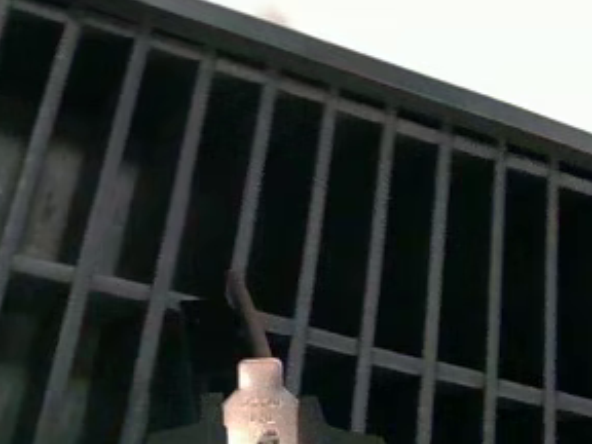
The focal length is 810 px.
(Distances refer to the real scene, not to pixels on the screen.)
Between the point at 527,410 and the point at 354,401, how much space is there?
0.117 m

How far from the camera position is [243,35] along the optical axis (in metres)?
0.443

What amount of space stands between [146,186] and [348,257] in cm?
14.8

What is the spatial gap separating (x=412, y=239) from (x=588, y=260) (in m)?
0.120

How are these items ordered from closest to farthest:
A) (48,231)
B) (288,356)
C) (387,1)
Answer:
(288,356) < (48,231) < (387,1)

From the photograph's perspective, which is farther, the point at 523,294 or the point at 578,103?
the point at 578,103

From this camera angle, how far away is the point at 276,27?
0.451m

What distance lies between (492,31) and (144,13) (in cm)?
39.2

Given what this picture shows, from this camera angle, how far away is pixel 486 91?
0.703 m

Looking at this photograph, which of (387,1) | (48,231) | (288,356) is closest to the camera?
(288,356)

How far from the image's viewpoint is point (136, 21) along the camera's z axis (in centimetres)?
44.0

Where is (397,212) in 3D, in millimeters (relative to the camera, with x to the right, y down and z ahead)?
(65, -7, 537)

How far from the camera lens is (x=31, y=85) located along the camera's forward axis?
0.506 metres

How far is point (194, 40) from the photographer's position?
0.451m

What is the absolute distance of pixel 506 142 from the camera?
0.521 meters

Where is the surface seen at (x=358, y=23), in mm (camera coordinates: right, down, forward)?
(52, -166, 669)

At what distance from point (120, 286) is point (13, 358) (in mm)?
134

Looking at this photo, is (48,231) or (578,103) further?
(578,103)

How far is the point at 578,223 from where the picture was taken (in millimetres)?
554

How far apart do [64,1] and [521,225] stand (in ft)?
1.051

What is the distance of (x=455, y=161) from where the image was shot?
1.717ft

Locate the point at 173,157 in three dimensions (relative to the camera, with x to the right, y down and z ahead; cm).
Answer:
(-7.1, -3.8, 46.3)

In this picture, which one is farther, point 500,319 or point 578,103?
point 578,103
